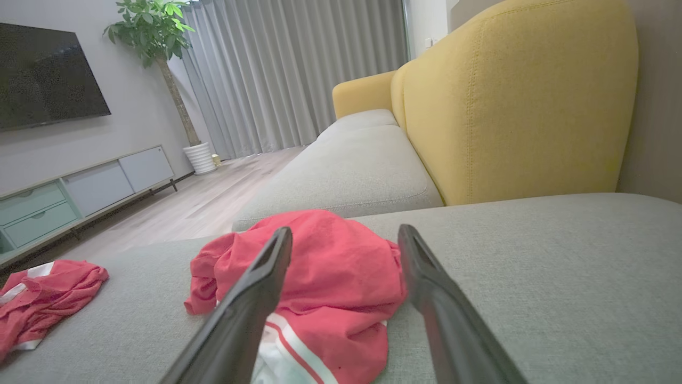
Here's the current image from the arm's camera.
Of point (222, 84) and the garment seen at (330, 276), the more remote from the camera is point (222, 84).
Comparing point (614, 40) with point (403, 164), the object at greater depth is point (403, 164).
Of the two, point (612, 53) and point (270, 159), the farther is point (270, 159).
